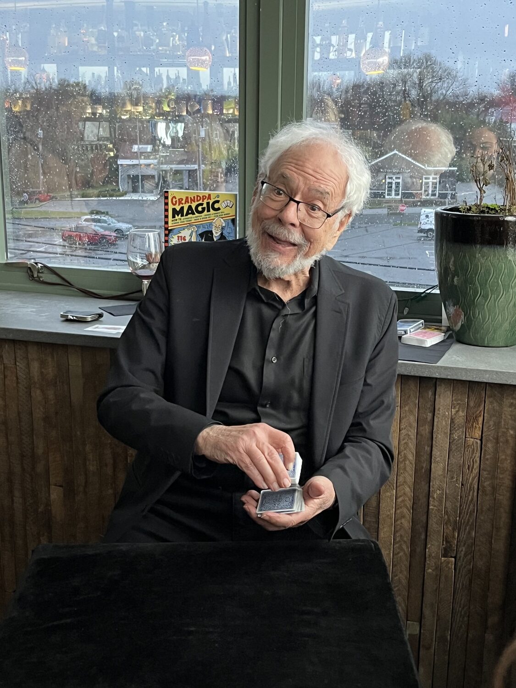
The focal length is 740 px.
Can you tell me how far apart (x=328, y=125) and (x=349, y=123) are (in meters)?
0.47

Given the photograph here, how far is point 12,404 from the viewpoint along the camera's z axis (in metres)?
2.35

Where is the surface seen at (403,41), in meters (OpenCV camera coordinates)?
(0.45, -0.93, 2.28)

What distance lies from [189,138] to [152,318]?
0.97 meters

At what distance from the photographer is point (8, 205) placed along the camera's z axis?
2.83 m

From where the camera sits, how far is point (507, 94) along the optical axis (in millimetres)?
2225

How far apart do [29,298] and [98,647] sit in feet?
6.08

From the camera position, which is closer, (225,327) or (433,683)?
(225,327)

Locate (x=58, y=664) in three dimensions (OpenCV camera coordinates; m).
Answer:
(-0.27, 0.44, 1.02)

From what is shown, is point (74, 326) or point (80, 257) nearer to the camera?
point (74, 326)

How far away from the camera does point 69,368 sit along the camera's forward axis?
7.45 ft

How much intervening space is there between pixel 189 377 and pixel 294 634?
0.82 metres

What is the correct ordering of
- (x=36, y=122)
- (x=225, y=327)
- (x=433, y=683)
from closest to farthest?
(x=225, y=327) → (x=433, y=683) → (x=36, y=122)

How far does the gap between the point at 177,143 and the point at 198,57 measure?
0.29 metres

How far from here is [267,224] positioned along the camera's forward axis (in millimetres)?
1828

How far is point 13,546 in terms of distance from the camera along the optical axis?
2.47m

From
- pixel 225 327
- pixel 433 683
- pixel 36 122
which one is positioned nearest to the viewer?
pixel 225 327

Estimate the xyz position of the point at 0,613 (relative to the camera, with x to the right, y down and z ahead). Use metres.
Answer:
(-0.90, 0.94, 2.60)

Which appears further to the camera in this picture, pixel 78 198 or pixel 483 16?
pixel 78 198

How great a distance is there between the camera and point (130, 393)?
5.68 ft

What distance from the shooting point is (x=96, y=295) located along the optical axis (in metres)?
2.71

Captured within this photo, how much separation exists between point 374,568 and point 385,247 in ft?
4.46

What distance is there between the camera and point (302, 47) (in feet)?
7.72
